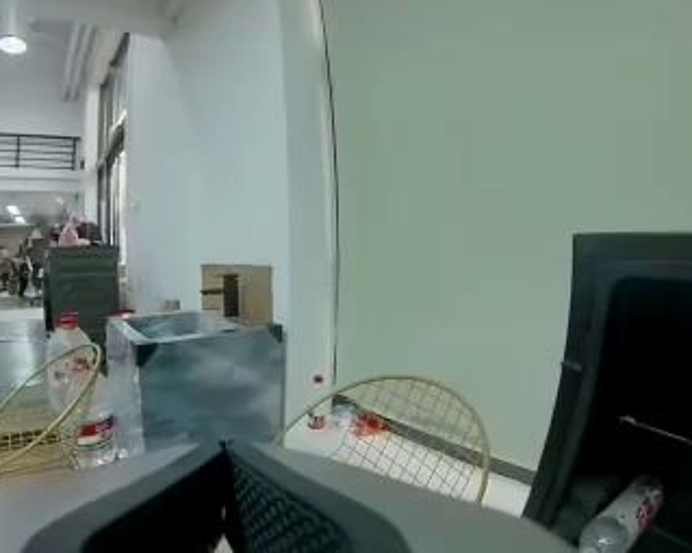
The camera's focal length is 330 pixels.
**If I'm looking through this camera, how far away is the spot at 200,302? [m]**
Depth: 1.573 meters.

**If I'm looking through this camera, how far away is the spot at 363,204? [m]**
Depth: 1.177 meters.

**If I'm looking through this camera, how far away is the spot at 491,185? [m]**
Depth: 0.899 meters.

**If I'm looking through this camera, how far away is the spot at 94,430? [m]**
Depth: 1.023 meters.

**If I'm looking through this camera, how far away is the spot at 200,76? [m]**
Depth: 1.474 meters.

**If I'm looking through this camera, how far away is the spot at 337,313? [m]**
Depth: 1.285 meters.

